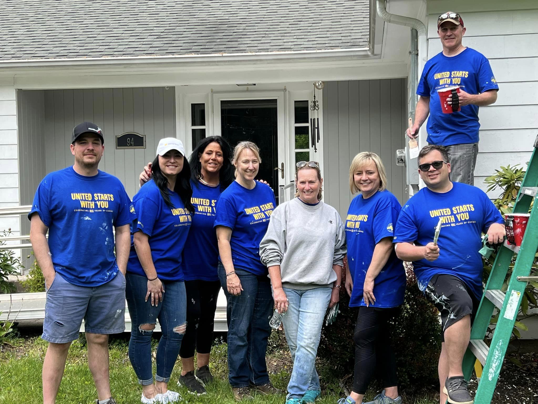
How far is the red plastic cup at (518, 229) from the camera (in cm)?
284.2
